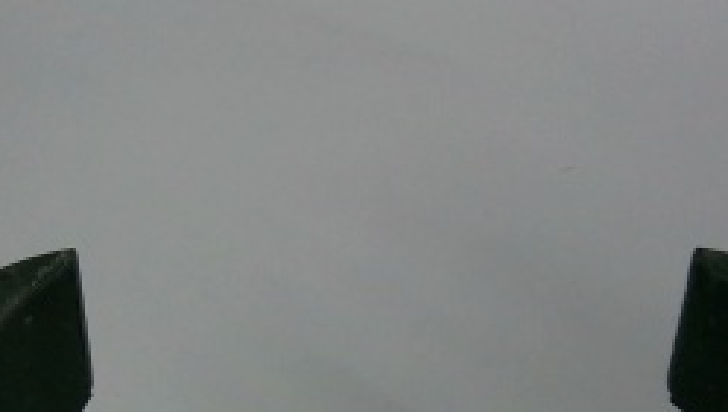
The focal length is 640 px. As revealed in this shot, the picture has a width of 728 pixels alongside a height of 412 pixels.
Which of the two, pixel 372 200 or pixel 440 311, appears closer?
pixel 440 311

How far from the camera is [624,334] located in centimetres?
19.9

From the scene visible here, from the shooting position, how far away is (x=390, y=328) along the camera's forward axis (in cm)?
20.1

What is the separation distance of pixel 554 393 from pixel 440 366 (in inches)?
1.30

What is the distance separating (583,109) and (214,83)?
0.164 m

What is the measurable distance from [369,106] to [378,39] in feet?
0.180

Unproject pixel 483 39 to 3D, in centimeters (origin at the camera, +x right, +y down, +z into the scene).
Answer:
(5.7, -8.1, 31.7)

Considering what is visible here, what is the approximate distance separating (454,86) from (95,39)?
7.34 inches

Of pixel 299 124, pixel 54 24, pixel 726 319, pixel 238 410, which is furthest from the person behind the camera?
pixel 54 24

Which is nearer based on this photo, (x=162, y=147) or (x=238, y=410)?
(x=238, y=410)

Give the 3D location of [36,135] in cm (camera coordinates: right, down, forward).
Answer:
(-14.4, -3.1, 27.0)

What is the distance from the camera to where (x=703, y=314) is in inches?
3.18

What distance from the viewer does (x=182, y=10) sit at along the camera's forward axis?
344 mm

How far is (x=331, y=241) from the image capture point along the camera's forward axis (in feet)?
0.745

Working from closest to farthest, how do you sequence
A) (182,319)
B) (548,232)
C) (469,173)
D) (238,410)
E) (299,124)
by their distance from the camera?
1. (238,410)
2. (182,319)
3. (548,232)
4. (469,173)
5. (299,124)

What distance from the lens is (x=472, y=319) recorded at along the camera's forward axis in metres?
0.203

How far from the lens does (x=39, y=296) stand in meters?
0.078

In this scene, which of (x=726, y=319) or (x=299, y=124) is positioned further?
(x=299, y=124)

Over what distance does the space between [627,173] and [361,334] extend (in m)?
0.124

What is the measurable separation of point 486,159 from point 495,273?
5.8 centimetres

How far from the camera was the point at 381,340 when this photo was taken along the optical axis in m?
0.198

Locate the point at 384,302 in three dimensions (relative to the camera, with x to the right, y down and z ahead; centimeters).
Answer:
(0.6, 3.2, 20.8)

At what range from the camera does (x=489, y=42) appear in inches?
12.43
